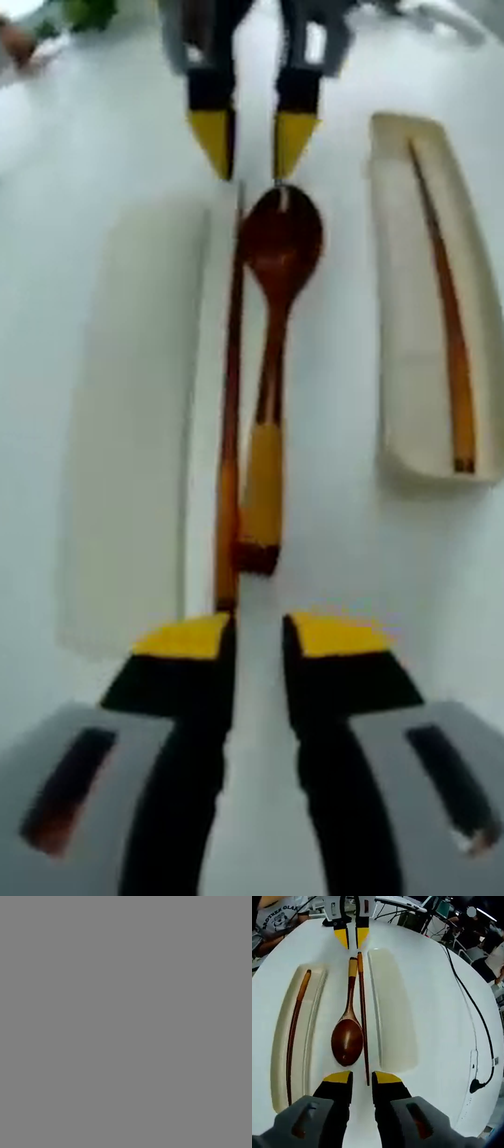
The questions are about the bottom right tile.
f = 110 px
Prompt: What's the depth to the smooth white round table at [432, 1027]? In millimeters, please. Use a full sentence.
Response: The depth of the smooth white round table at [432, 1027] is 177 millimeters.

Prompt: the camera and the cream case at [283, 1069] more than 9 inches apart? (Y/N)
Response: N.

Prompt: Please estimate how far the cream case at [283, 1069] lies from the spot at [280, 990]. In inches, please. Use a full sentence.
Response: In the real scene, the cream case at [283, 1069] and the spot at [280, 990] are separated by 5.3 inches, point to point.

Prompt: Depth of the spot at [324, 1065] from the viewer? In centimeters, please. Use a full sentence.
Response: Relative to the camera, the spot at [324, 1065] sits at a depth of 12.0 centimeters.

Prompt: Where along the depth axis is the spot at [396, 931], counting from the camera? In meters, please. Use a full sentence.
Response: Along the camera's viewing axis, the spot at [396, 931] is 0.278 meters out.

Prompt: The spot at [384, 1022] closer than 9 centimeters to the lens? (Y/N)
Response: N.

